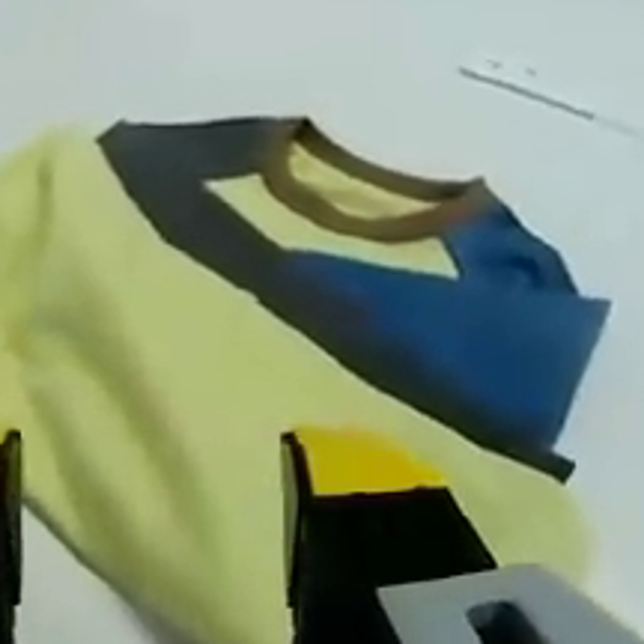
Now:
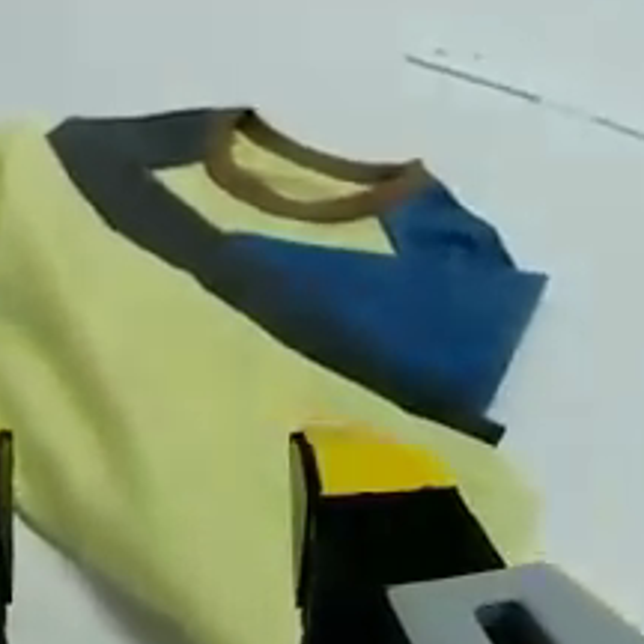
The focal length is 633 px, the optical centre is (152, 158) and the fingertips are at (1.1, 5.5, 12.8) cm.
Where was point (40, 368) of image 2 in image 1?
[92, 391]
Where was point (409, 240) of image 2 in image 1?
[473, 262]
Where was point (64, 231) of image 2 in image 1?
[117, 244]
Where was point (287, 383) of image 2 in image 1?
[353, 413]
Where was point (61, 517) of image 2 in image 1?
[118, 556]
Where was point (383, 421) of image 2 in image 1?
[410, 436]
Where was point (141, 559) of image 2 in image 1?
[202, 601]
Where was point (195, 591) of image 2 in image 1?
[256, 633]
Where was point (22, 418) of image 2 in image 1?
[73, 446]
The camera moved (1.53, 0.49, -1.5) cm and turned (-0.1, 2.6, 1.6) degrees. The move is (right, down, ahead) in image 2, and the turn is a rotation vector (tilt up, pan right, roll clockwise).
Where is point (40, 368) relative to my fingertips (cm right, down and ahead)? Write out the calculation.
Match in image 1: (92, 391)
Lens distortion: too large to triangulate
Depth ≈ 24.0 cm
Right of the camera ≈ -4.5 cm
Down from the camera ≈ 8.4 cm
From the fingertips = (right, down, depth) - fingertips = (-4.5, 8.4, 24.0) - (1.1, 5.5, 12.8) = (-5.6, 2.9, 11.2) cm
If I closed now, would that point be between the fingertips? no
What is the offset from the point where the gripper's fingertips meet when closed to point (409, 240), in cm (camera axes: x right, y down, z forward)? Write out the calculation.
Match in image 1: (473, 262)
Lens distortion: too large to triangulate
Depth ≈ 30.6 cm
Right of the camera ≈ 13.3 cm
Down from the camera ≈ 4.2 cm
From the fingertips = (right, down, depth) - fingertips = (13.3, 4.2, 30.6) - (1.1, 5.5, 12.8) = (12.2, -1.3, 17.8) cm
If I closed now, would that point be between the fingertips? no
